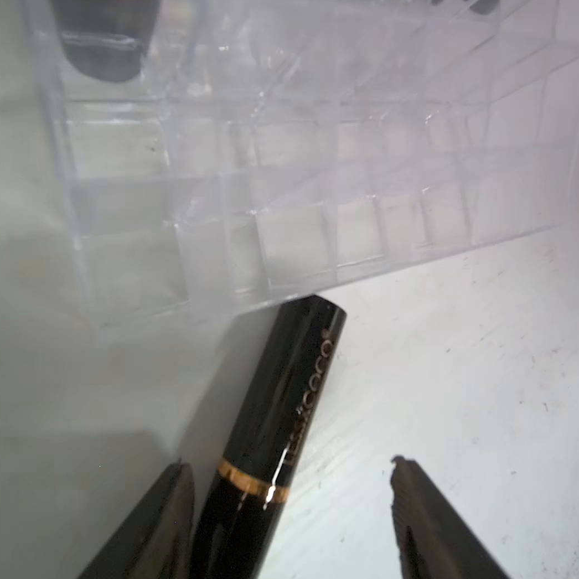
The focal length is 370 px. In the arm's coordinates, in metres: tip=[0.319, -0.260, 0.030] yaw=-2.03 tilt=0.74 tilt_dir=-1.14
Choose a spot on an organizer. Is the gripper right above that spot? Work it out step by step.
Organizer: pixel (345, 229)
Going straight down, the gripper lands at: (287, 472)
Gap right in the picture ≈ 0.029 m
Gap up in the picture ≈ 0.066 m
Picture right, in the arm's axes = (cos(yaw), sin(yaw)) = (cos(-2.03), sin(-2.03)) = (-0.443, -0.896)
Picture up, in the arm's axes = (-sin(yaw), cos(yaw)) = (0.896, -0.443)
Move = gap right * picture right + gap up * picture up = 0.029 * (-0.443, -0.896) + 0.066 * (0.896, -0.443) = (0.046, -0.055) m
Target = tip + move = (0.319, -0.260) + (0.046, -0.055) = (0.365, -0.315) m
Distance to move = sqrt(0.046^2 + (-0.055)^2) = 0.072 m
Lined up (within 0.02 m)? 0.072 >= 0.02, so no
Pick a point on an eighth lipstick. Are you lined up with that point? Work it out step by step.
Eighth lipstick: pixel (276, 429)
Going straight down, the gripper lands at: (287, 472)
Gap right in the picture ≈ -0.003 m
Gap up in the picture ≈ 0.011 m
Picture right, in the arm's axes = (cos(yaw), sin(yaw)) = (cos(-2.03), sin(-2.03)) = (-0.443, -0.896)
Picture up, in the arm's axes = (-sin(yaw), cos(yaw)) = (0.896, -0.443)
Move = gap right * picture right + gap up * picture up = -0.003 * (-0.443, -0.896) + 0.011 * (0.896, -0.443) = (0.011, -0.002) m
Target = tip + move = (0.319, -0.260) + (0.011, -0.002) = (0.330, -0.262) m
Distance to move = sqrt(0.011^2 + (-0.002)^2) = 0.011 m
Lined up (within 0.02 m)? 0.011 < 0.02, so yes
